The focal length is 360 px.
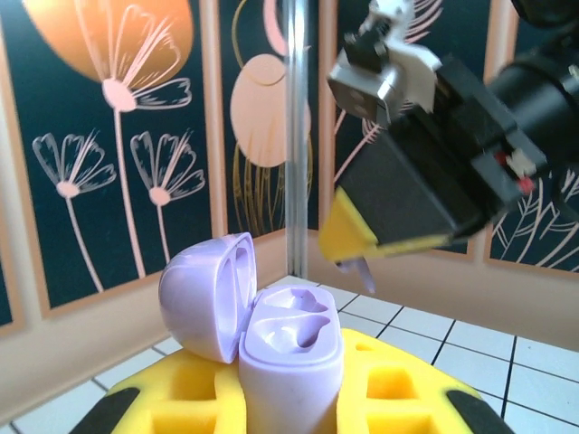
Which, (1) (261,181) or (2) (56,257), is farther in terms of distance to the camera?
(1) (261,181)

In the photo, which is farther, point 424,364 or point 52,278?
point 52,278

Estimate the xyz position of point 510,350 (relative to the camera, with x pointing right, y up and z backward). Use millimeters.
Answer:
(367, -216, -583)

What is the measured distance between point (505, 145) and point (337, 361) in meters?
0.12

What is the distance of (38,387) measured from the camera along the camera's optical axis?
492mm

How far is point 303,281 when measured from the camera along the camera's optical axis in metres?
0.87

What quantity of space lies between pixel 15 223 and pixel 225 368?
0.51 meters

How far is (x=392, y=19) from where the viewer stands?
0.618 ft

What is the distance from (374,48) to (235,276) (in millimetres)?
161

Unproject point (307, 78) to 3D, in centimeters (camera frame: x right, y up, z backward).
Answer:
(4.7, 33.9, -86.0)

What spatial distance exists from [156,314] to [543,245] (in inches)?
27.94

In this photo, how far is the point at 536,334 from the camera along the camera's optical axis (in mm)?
670

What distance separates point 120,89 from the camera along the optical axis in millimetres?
541

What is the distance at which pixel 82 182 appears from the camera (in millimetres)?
513

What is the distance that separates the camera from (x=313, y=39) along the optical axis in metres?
0.83

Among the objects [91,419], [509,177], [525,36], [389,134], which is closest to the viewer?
[91,419]

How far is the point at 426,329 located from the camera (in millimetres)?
652

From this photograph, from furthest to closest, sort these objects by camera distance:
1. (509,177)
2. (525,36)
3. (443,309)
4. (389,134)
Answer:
1. (443,309)
2. (525,36)
3. (389,134)
4. (509,177)

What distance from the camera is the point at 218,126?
70.8cm

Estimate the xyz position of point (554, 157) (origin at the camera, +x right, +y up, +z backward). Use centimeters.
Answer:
(12.2, 2.8, -16.2)

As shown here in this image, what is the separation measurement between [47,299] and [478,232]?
54.1cm

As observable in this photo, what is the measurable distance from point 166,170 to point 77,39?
0.745 feet

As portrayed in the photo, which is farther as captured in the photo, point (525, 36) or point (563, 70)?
point (525, 36)
